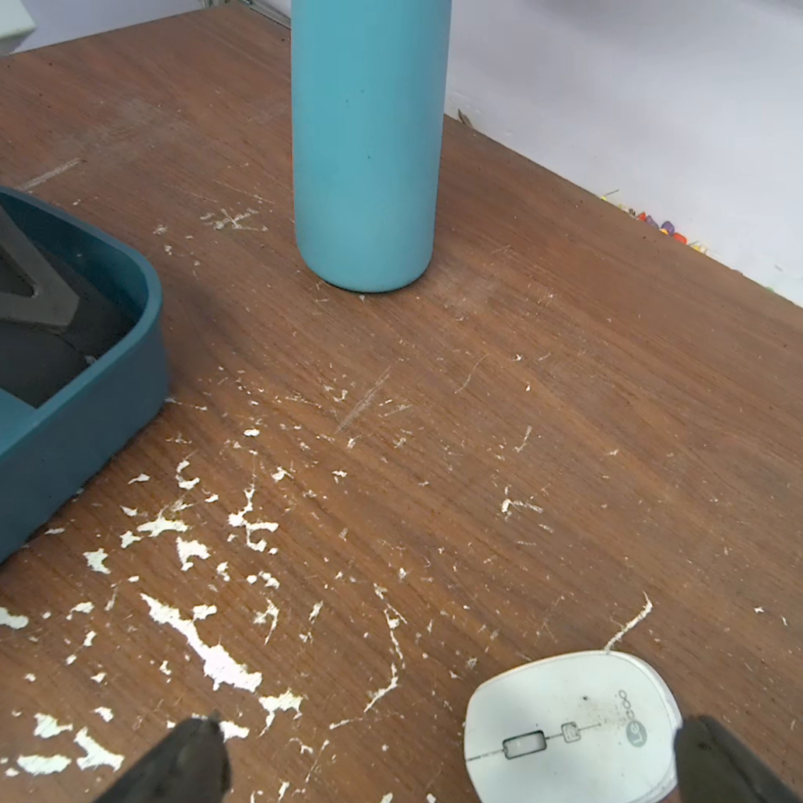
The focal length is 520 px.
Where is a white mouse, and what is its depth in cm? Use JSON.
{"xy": [575, 721], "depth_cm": 21.8}
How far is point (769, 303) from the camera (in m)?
0.453
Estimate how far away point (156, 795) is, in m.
0.080
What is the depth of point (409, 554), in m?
0.273
